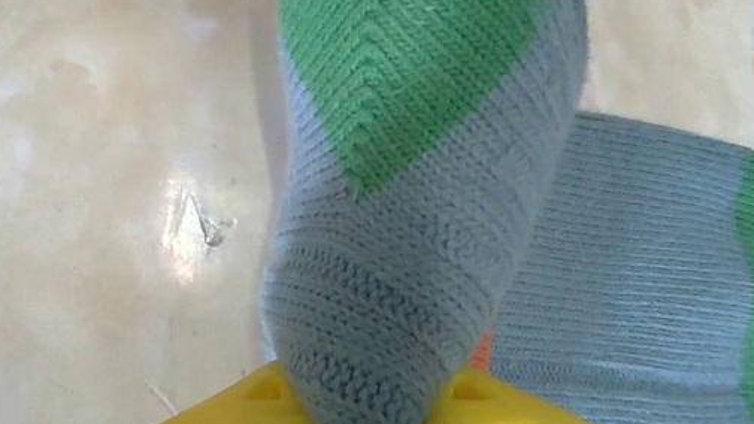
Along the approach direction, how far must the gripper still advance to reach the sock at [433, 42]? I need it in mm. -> Roughly 9 mm.
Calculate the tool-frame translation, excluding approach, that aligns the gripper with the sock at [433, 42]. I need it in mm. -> 12 mm right; 55 mm up.
